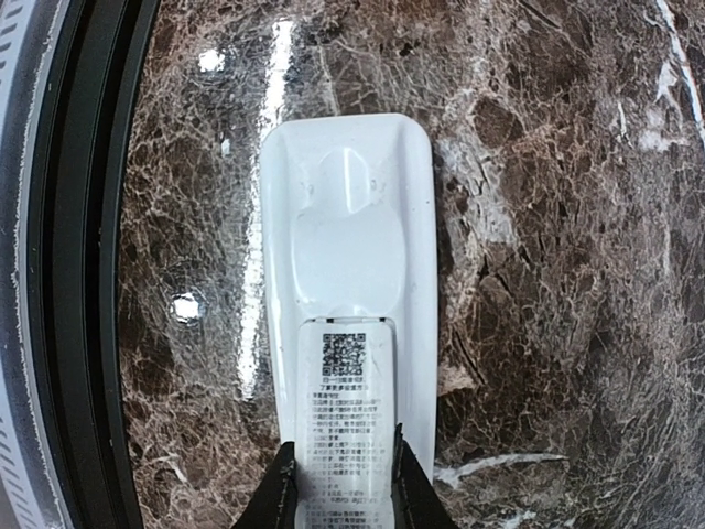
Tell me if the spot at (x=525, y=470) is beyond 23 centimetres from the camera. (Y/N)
N
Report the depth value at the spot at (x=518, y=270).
Roughly 0.112 metres
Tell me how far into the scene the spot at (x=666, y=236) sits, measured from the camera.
Roughly 0.104 metres
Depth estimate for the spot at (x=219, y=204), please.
Roughly 0.119 metres
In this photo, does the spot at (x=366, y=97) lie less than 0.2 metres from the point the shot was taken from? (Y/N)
Y
